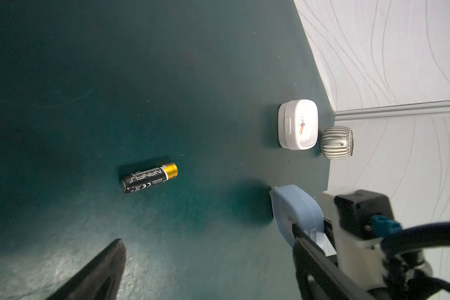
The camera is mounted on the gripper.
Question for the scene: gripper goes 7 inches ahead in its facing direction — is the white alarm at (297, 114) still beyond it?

yes

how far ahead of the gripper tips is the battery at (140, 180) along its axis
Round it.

around 6 centimeters

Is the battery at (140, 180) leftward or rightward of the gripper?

left

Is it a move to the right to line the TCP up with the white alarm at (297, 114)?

yes

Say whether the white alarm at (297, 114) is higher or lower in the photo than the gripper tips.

higher

